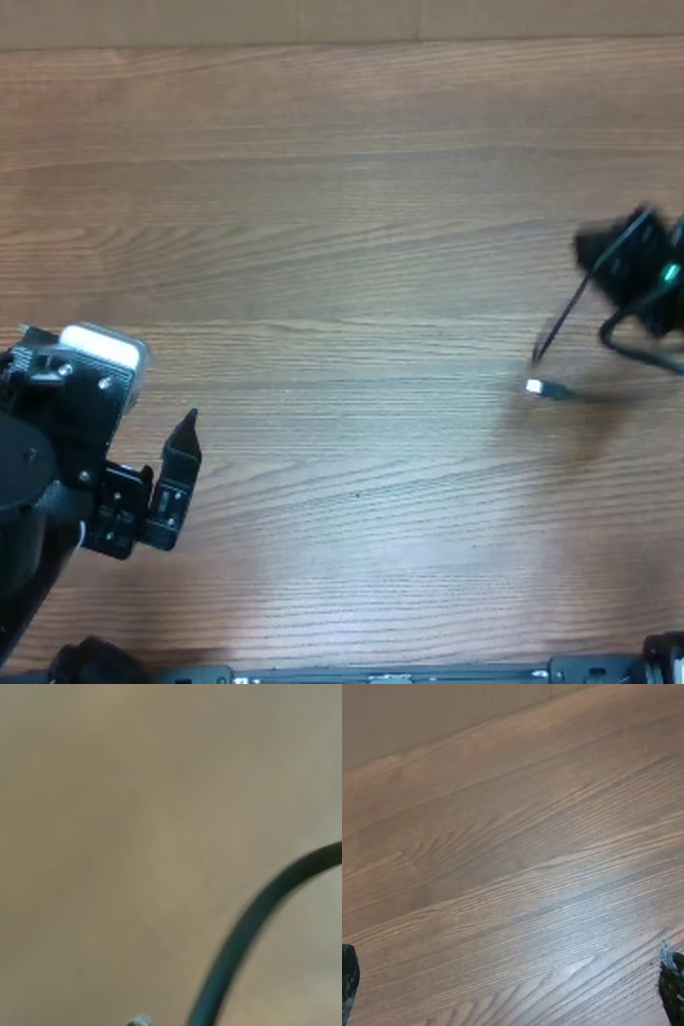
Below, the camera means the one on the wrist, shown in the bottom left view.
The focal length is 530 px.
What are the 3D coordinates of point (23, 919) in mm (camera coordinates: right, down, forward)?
(-143, 63, 512)

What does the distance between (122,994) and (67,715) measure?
0.24 meters

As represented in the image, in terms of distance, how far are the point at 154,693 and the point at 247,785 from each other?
0.361ft

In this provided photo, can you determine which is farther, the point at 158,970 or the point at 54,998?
the point at 54,998

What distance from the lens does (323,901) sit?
0.30 metres

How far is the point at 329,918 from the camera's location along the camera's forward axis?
297mm

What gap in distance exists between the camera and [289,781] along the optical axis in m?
0.31

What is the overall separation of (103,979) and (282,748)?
0.24 meters

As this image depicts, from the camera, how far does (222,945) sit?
349 millimetres

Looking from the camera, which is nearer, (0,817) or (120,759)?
(120,759)

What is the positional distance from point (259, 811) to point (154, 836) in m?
0.09

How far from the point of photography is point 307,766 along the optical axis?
1.003 feet

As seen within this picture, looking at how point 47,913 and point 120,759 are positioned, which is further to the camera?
point 47,913

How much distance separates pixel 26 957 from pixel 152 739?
0.829ft

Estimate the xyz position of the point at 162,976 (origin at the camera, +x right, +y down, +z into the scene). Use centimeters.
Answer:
(-0.6, 9.0, 38.7)

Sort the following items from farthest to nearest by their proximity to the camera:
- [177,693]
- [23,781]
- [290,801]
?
[23,781] → [177,693] → [290,801]

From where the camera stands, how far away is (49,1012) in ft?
1.59

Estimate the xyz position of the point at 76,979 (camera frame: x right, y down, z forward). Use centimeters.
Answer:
(-8.1, 10.8, 45.6)

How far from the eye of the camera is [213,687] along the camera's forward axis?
1.152 ft

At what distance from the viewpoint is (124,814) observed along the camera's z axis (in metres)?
0.41

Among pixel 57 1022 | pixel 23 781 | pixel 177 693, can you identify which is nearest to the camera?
pixel 177 693

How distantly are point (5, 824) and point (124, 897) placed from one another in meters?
0.19

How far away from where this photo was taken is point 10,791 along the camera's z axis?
1.721 ft
